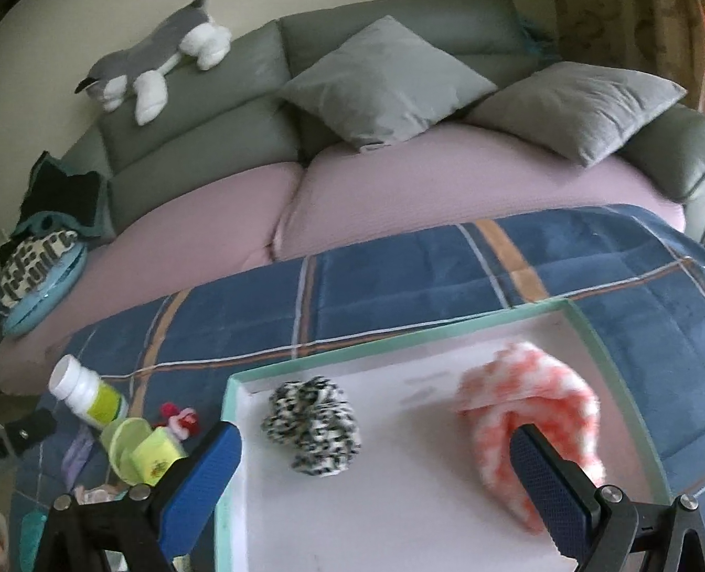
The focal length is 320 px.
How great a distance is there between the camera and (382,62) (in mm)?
629

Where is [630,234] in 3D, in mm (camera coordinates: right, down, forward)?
(329, -77, 277)

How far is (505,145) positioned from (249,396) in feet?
1.955

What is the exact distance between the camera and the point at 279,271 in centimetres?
40.2

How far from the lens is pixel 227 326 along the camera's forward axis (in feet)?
1.129

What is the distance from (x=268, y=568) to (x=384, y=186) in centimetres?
51.7

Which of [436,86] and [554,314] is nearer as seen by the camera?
[554,314]

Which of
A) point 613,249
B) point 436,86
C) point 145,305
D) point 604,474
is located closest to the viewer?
point 604,474

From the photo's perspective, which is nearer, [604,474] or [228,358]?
[604,474]

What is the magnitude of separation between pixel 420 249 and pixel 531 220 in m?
0.153

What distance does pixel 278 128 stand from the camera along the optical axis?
2.793 ft

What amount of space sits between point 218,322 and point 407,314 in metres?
0.217

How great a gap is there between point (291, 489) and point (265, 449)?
4.1cm

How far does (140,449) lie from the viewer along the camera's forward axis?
198 millimetres

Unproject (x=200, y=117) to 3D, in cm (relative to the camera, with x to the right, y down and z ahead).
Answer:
(-49.1, -55.9, 85.6)

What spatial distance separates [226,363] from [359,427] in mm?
161

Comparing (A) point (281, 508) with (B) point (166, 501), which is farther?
(A) point (281, 508)

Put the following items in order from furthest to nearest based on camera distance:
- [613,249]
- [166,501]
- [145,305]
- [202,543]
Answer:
[145,305]
[613,249]
[202,543]
[166,501]

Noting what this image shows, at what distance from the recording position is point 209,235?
0.576 meters

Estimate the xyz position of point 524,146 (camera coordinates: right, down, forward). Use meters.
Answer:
(0.318, -0.278, 0.512)

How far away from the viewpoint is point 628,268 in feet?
0.816

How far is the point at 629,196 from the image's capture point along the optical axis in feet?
1.247

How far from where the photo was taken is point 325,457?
176 mm
